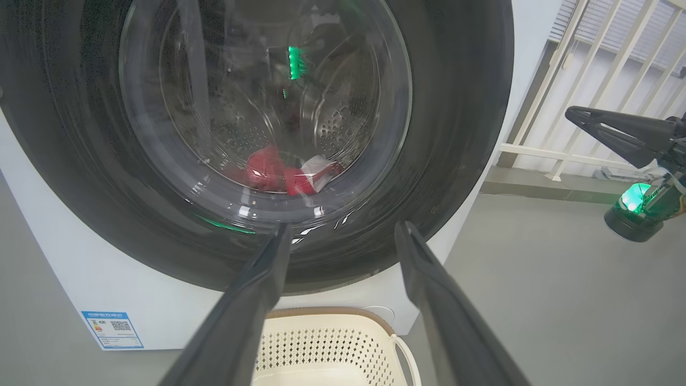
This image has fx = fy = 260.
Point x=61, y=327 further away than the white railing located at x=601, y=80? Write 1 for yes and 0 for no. 0
